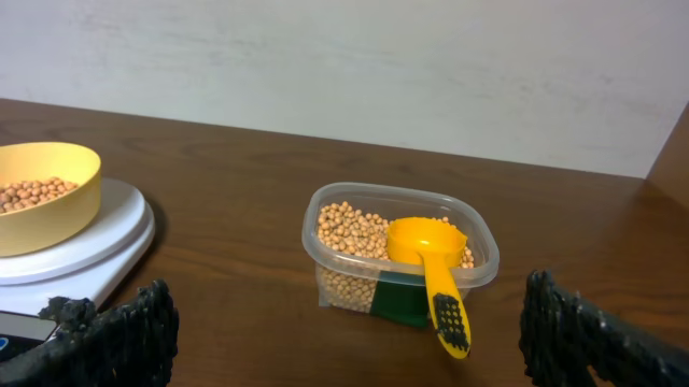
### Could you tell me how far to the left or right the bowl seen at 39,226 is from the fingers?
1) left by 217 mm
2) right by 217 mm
1

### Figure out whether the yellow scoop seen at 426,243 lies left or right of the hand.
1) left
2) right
2

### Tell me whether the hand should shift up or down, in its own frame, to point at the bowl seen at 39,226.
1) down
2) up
1

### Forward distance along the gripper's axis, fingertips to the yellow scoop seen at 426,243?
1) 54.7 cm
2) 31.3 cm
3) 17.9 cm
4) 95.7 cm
3

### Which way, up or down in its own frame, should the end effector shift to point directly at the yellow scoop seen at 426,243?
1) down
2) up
1

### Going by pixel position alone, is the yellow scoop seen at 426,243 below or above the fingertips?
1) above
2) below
1

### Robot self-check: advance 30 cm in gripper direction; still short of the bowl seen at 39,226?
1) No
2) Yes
1

